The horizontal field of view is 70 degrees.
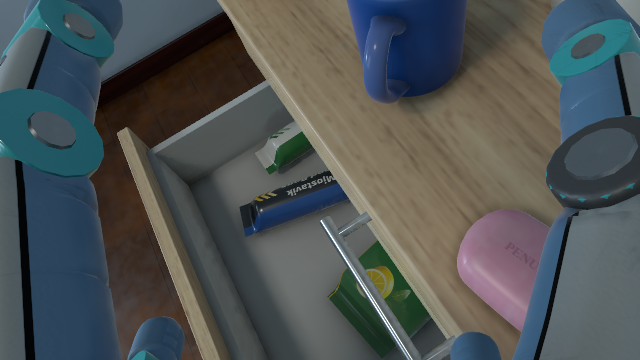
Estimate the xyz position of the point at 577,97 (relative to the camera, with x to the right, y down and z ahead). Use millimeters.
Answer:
(41, -13, 72)

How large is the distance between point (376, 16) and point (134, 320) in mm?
1147

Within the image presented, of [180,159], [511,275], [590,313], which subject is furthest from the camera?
[180,159]

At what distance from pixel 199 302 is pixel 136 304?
0.809m

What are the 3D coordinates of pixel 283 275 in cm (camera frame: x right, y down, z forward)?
(-5.1, 13.4, 64.0)

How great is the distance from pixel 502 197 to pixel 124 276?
1.194 metres

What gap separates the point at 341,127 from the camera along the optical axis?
346 millimetres

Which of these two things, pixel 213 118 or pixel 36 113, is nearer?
pixel 36 113

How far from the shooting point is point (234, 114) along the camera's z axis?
0.681 m

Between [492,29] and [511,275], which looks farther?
[492,29]

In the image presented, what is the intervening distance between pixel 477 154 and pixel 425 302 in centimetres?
16.7

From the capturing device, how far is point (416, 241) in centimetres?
29.2

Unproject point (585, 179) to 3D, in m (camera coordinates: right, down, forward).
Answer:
(0.034, 0.000, 0.059)

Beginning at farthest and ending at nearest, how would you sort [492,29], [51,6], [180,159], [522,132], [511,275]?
[180,159] → [492,29] → [522,132] → [511,275] → [51,6]

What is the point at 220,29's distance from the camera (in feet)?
5.262

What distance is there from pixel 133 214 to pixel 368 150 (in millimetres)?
1182

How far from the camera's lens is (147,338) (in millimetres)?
141

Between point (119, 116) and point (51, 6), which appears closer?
point (51, 6)

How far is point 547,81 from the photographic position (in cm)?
32.5

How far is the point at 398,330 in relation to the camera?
0.361 metres

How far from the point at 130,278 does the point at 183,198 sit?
0.710 meters

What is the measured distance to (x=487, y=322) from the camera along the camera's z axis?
0.260m

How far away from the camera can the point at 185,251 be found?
56.9 cm
